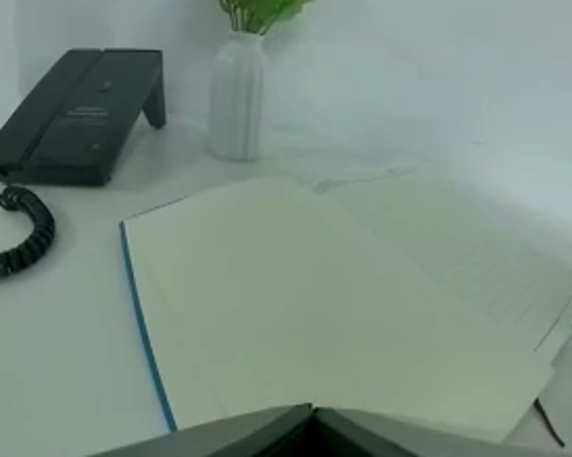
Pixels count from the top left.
The surface at <510, 270> sits 21.9 centimetres from the camera.
Between the surface at <249, 305> and the surface at <391, 270>, the distance is 9.7 centimetres.
Of the surface at <391, 270> and the surface at <389, 232>, nearest the camera position is the surface at <391, 270>.
In camera coordinates, the surface at <272, 53> has a depth of 41.8 centimetres.
From the viewpoint of this photo, the surface at <97, 130> is 25.4 centimetres away.
The surface at <247, 272> sits 18.2 centimetres from the camera.
The surface at <249, 305> appears at a camera distance of 15.9 centimetres.
